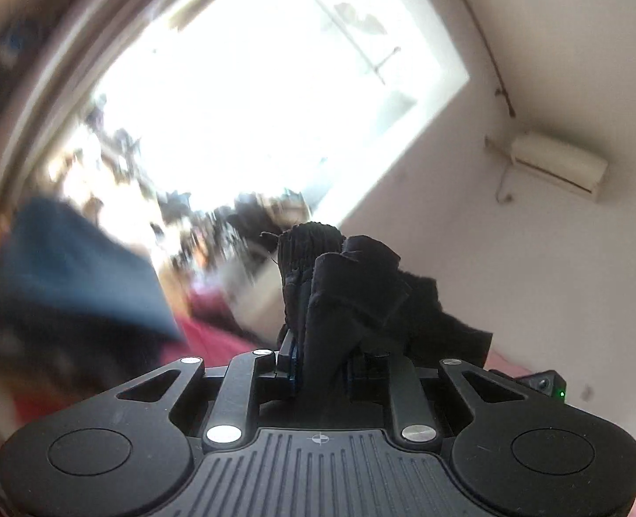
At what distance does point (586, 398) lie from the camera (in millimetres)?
1159

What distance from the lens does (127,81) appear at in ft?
5.667

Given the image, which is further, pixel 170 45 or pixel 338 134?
pixel 338 134

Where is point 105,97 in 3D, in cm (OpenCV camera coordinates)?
(-122.8, -92.7, 145.4)

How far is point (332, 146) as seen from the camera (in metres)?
2.614

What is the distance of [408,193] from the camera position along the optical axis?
1.995 metres

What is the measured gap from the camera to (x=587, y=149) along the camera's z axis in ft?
5.280

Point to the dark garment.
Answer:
(347,289)

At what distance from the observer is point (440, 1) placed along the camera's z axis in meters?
1.519

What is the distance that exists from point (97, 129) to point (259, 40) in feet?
4.305

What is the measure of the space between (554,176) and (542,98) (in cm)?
56.5

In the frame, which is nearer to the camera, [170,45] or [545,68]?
[545,68]

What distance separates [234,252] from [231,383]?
214.5cm

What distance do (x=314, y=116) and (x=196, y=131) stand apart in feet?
3.007

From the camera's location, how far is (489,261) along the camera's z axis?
195.0cm

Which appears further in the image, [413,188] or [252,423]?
[413,188]

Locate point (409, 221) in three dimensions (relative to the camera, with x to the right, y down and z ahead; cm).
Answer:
(59.2, -24.2, 208.7)

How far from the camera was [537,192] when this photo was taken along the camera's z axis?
1930 millimetres
